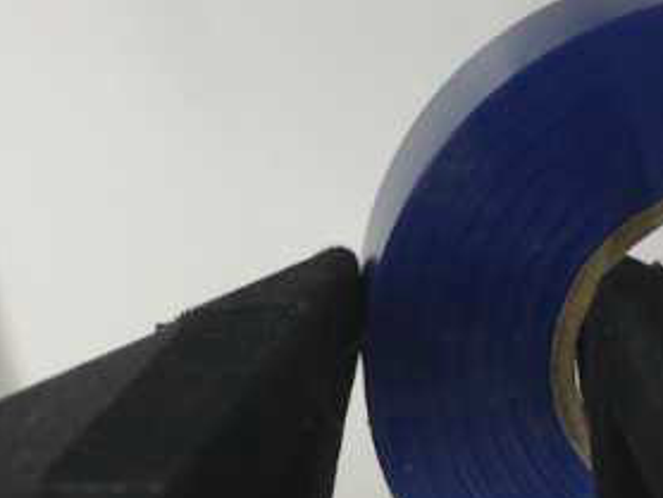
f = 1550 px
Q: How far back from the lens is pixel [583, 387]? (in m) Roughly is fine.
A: 0.14 metres
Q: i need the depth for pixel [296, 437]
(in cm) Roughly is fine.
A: 13 centimetres
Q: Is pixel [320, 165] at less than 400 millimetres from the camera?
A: yes
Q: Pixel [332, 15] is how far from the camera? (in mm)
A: 245 millimetres
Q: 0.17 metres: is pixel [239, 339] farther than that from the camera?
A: no
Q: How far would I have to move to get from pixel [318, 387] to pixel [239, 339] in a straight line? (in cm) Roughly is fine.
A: 2 centimetres
